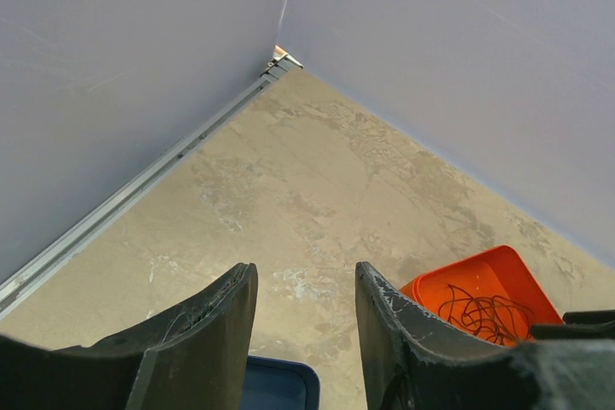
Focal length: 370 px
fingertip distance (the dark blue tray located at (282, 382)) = 290 millimeters.
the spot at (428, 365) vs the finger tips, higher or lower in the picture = Lower.
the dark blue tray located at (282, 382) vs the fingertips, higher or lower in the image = Lower.
